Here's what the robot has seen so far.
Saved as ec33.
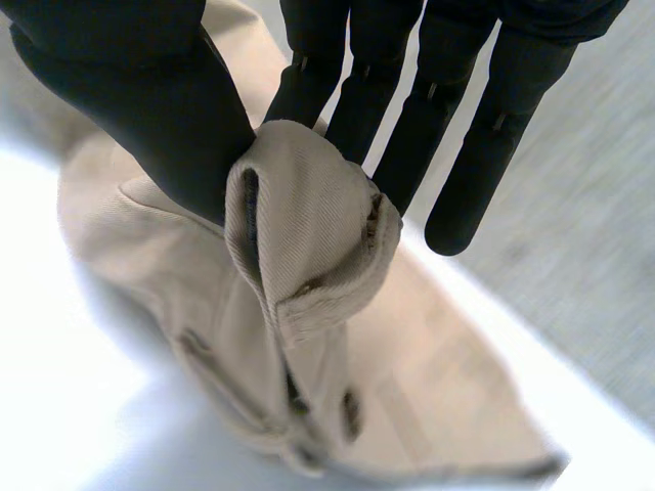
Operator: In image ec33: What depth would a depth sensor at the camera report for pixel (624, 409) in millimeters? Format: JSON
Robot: {"value_mm": 493}
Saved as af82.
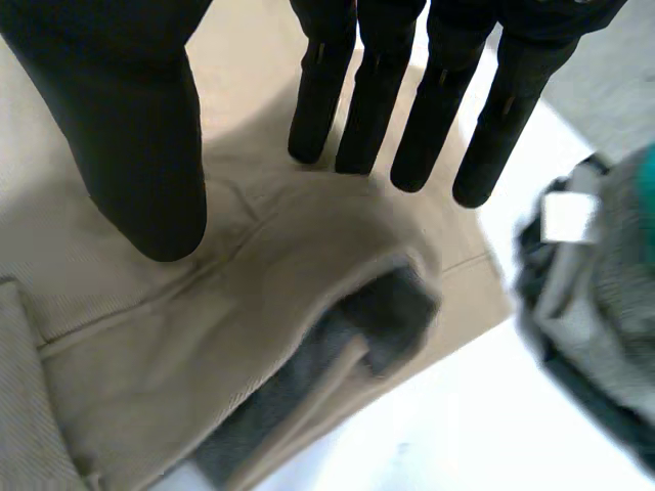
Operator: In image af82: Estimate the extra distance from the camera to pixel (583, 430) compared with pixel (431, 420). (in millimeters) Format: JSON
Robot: {"value_mm": 51}
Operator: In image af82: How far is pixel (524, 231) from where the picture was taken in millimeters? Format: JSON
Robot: {"value_mm": 345}
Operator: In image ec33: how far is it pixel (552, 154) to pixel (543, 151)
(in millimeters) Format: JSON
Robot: {"value_mm": 13}
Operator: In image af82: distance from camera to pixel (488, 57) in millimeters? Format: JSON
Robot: {"value_mm": 586}
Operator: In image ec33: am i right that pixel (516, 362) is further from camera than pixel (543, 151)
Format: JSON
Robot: {"value": false}
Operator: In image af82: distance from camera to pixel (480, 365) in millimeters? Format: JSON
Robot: {"value_mm": 241}
